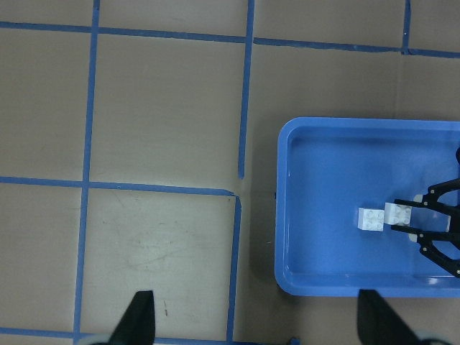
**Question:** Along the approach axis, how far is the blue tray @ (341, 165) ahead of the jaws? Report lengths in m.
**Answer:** The blue tray @ (341, 165) lies ahead of the gripper tips, along the gripper axis, by 0.373 metres.

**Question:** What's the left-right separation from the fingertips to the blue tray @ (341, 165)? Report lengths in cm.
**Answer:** Seen from the wrist camera, the blue tray @ (341, 165) is offset from the fingertips by 15.7 centimetres right.

